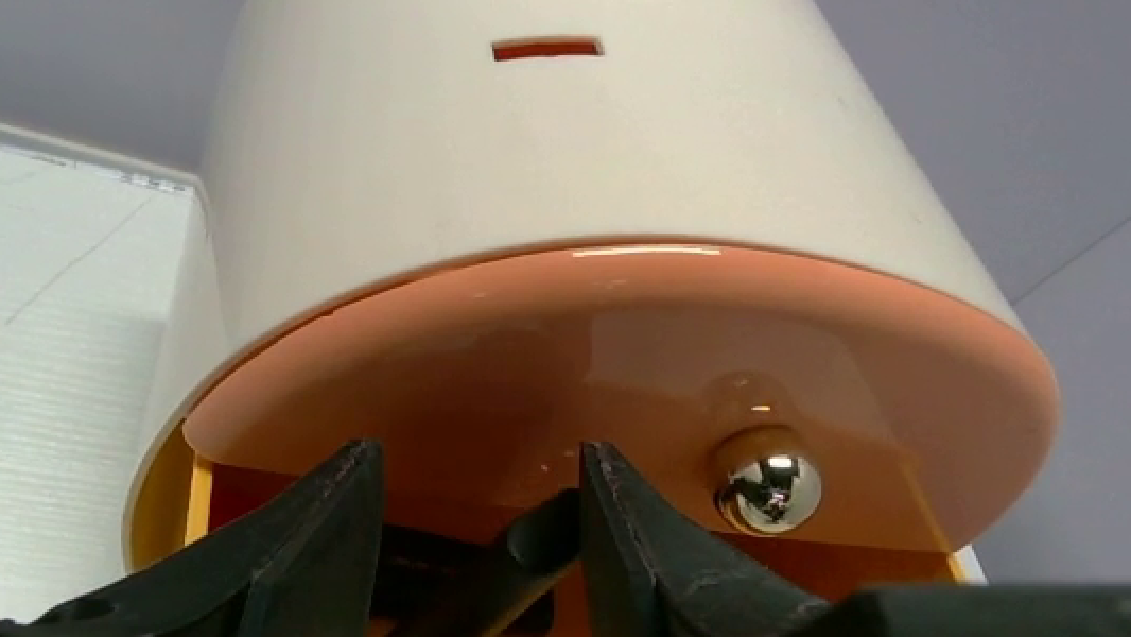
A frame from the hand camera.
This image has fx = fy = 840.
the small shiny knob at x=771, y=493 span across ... 19 mm
